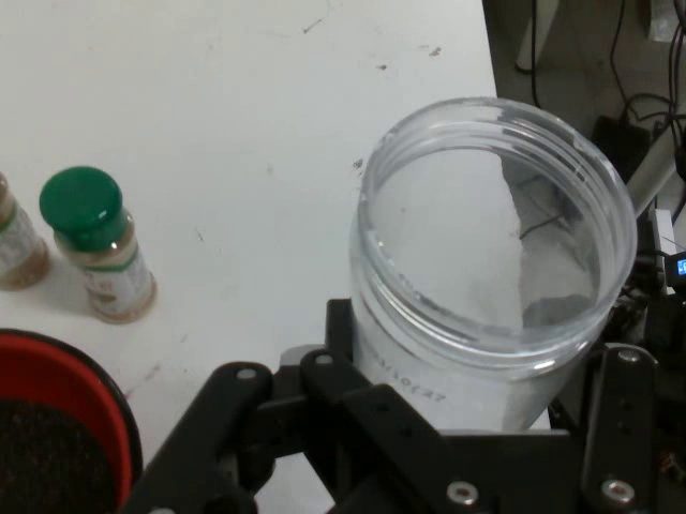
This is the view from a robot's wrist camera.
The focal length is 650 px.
How far back from the lens is the spot at (181, 287)?
Roughly 15.6 inches
How far back from the lens is the spot at (53, 260)?
Roughly 15.7 inches
How far back from the lens is the spot at (661, 84)?
Roughly 51.6 inches
